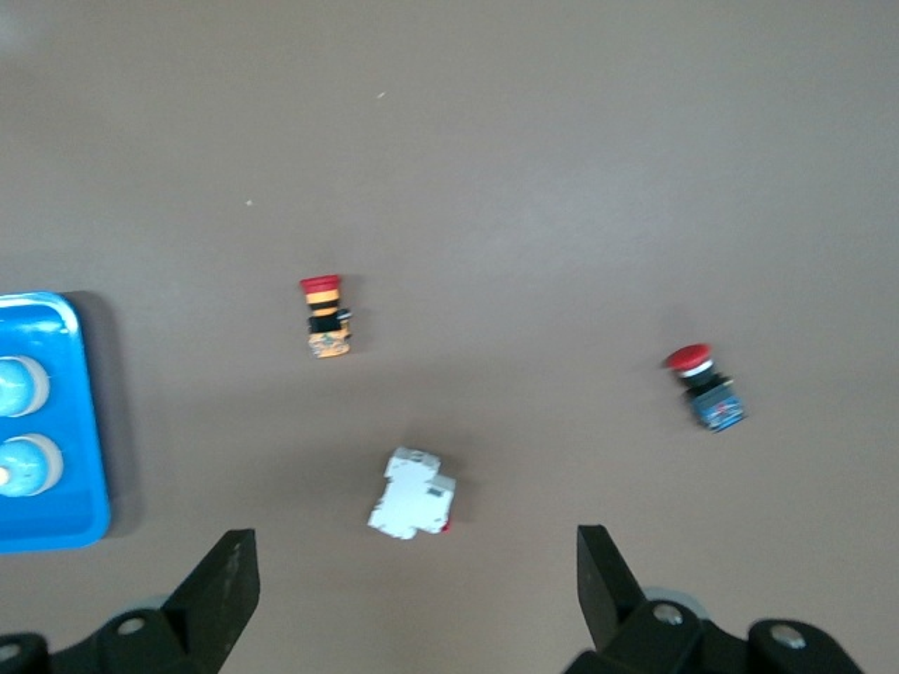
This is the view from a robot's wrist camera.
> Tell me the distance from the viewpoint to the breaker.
519 mm
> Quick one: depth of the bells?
541 mm
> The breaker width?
66 mm
